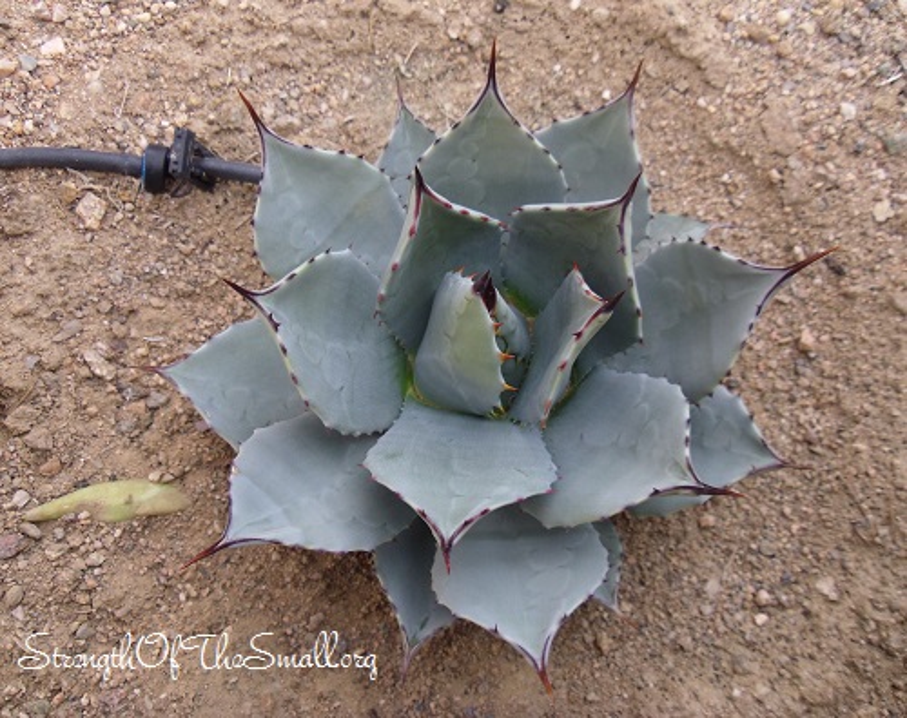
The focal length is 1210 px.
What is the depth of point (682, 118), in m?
0.977
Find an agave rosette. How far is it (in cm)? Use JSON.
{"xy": [477, 363], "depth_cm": 72.4}
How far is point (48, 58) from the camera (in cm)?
98.2
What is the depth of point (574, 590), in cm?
71.8
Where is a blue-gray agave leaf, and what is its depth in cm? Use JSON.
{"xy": [697, 312], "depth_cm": 75.0}
